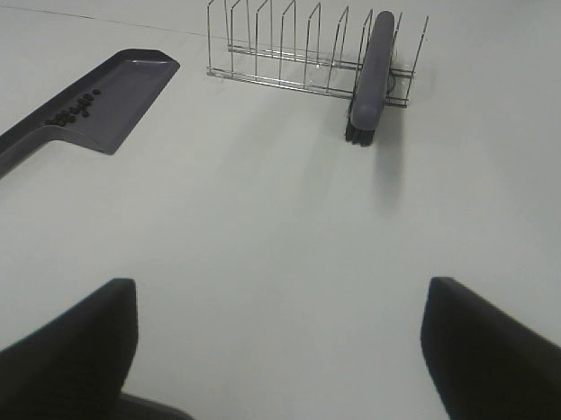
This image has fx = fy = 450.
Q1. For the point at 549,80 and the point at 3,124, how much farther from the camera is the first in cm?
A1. By about 11.7 centimetres.

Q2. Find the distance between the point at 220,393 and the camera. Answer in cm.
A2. I'd say 35.8 centimetres.

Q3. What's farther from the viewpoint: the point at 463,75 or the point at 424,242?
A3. The point at 463,75, by depth.

